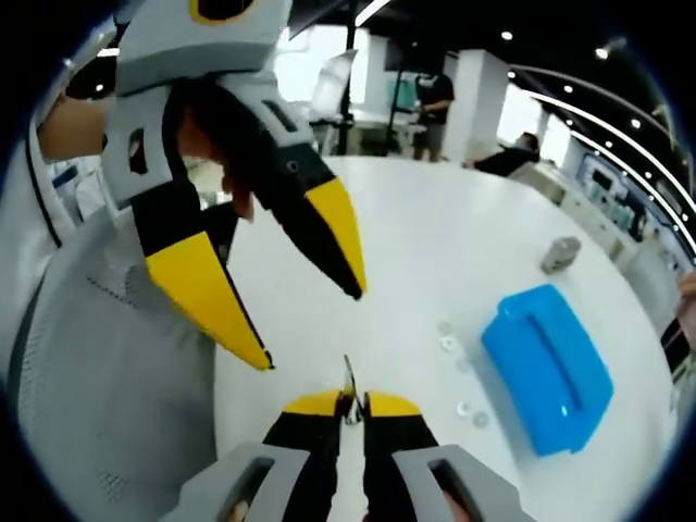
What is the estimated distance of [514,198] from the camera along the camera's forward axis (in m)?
0.581

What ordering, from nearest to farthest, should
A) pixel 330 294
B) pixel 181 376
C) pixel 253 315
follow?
pixel 181 376 < pixel 253 315 < pixel 330 294

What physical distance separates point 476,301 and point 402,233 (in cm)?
14.9

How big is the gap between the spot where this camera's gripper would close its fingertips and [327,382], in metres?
0.057

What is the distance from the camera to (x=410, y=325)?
220 mm

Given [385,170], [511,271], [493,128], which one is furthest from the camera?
[493,128]

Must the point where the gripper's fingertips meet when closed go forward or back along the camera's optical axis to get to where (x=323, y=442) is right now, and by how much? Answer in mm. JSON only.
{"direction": "back", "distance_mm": 65}

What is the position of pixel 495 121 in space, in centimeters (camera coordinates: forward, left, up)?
(264.7, -245.7, 263.7)

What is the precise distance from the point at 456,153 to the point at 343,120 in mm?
3353

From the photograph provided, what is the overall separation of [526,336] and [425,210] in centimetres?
28.3

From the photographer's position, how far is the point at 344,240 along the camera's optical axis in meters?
0.089

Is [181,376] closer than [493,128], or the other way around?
[181,376]

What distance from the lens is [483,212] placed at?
440 mm

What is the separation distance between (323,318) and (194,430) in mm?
162

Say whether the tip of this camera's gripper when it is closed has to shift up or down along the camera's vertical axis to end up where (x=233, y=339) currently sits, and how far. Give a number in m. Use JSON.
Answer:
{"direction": "up", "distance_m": 0.042}

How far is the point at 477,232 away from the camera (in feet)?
1.213

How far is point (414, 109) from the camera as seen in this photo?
1.292 meters

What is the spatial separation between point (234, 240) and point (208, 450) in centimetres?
26.3

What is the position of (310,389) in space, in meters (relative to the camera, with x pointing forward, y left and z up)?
(0.166, 0.032, -0.090)

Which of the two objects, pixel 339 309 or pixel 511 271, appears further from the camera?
pixel 511 271

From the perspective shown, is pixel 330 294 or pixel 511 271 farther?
pixel 511 271

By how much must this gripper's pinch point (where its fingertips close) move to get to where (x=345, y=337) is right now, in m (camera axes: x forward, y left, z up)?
(0.079, 0.008, 0.007)

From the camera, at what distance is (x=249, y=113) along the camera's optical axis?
6.9 cm

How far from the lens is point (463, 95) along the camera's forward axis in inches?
95.62

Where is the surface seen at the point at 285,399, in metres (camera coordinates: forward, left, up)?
(0.158, 0.051, -0.096)

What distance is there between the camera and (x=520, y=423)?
14.0 cm

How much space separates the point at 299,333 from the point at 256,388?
0.215ft
